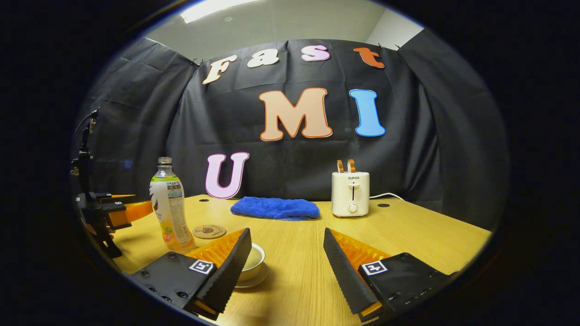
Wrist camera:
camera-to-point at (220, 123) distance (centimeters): 80
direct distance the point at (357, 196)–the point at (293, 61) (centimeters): 99
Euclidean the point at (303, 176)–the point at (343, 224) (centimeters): 38
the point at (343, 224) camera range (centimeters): 37
